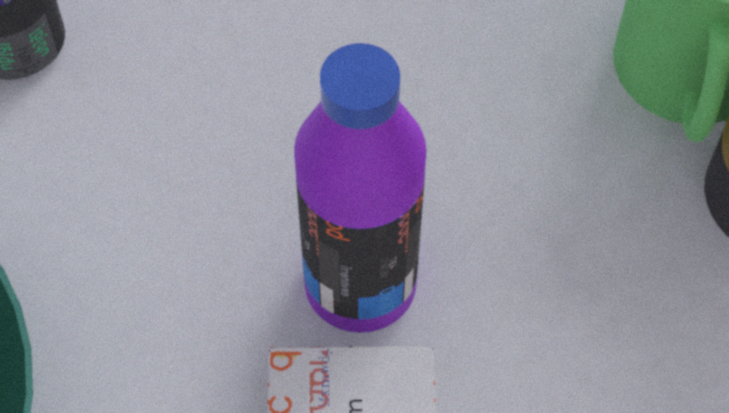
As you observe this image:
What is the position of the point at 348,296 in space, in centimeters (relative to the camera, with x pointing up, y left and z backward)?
(-4.0, 0.7, -62.6)

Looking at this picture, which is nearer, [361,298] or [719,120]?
[361,298]

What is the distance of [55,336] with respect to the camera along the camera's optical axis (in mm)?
658

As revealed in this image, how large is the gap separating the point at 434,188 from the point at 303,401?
138 mm

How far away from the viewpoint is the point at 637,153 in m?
0.71

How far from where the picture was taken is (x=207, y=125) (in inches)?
28.17

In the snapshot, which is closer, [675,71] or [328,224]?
[328,224]

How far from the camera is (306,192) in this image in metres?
0.57

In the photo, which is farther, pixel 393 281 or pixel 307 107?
pixel 307 107

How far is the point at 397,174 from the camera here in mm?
552

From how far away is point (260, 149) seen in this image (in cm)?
70.9

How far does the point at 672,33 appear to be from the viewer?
0.66 m

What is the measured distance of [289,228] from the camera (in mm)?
687

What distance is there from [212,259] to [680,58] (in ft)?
0.80

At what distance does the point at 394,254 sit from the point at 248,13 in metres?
0.21

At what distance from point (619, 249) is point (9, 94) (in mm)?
317

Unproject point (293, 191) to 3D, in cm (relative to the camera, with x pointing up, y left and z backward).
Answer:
(0.7, 3.5, -69.7)

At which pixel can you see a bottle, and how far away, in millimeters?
(360,193), 551 millimeters
